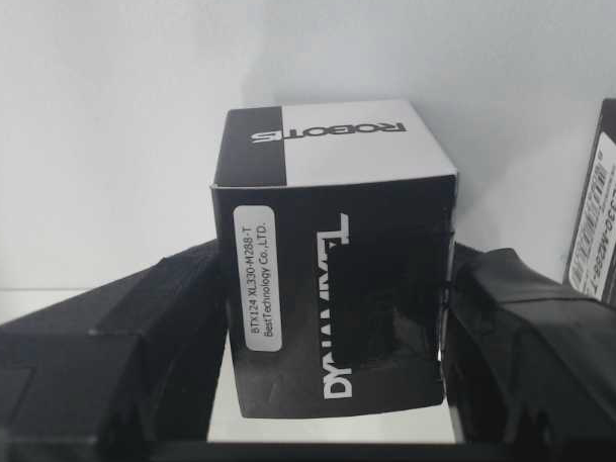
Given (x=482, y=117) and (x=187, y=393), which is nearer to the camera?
(x=187, y=393)

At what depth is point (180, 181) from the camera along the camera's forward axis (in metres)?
0.193

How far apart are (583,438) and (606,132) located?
0.115 m

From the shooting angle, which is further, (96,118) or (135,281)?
(96,118)

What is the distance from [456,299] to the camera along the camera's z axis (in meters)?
0.120

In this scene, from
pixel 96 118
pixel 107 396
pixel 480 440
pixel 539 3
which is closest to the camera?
pixel 107 396

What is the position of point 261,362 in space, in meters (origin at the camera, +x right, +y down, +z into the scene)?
(-0.010, 0.028, 0.139)

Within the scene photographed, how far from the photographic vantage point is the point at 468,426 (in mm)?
118

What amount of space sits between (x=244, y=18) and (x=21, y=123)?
0.236 feet

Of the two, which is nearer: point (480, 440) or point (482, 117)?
point (480, 440)

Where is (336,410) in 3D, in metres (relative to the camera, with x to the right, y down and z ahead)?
(0.006, 0.040, 0.146)

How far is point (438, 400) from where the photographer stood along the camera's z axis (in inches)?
5.66

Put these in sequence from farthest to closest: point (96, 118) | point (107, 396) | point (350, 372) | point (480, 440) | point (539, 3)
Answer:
point (96, 118) > point (539, 3) > point (350, 372) > point (480, 440) > point (107, 396)

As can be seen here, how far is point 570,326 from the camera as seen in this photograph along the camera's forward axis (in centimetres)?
9.2

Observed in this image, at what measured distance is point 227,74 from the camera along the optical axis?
17.6 cm

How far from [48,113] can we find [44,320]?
0.108m

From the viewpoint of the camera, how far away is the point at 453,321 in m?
0.127

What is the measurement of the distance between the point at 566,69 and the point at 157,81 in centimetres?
10.7

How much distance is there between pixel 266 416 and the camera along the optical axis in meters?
0.147

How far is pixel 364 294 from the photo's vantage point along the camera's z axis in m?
0.130

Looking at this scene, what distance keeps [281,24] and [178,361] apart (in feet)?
0.306

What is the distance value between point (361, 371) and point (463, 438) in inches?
1.09

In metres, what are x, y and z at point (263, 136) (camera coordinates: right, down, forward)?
(-0.010, -0.021, 0.146)
